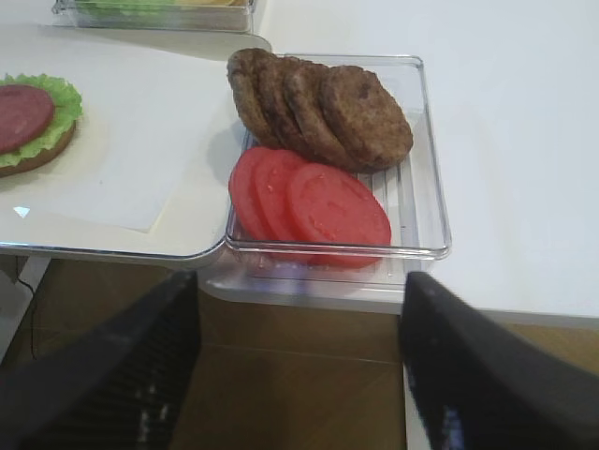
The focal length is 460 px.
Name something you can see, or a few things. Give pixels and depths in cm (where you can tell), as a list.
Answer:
- tray held brown grilled patties (315, 108): 32.4 cm
- clear tub (426, 179)

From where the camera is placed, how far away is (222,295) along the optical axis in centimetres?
31.3

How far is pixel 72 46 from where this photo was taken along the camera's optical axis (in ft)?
1.486

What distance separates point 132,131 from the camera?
38.9 cm

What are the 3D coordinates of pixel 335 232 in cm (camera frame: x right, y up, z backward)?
(2.1, -1.4, -28.8)

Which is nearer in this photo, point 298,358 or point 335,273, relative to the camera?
point 335,273

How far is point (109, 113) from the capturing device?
40.2 cm

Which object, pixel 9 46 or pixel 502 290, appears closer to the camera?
pixel 502 290

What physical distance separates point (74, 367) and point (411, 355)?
0.075 meters

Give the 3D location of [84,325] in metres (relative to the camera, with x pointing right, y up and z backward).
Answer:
(-0.556, -0.293, -1.179)

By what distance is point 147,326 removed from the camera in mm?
86

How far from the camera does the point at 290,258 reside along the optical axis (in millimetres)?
278

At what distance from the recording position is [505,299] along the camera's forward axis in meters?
0.297

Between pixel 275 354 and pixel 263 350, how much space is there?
3.4 cm

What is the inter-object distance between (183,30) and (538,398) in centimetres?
46.1

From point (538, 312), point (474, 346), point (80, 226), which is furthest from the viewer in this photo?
point (80, 226)

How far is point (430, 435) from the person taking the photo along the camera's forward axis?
0.330 feet

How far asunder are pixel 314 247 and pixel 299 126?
0.095 metres
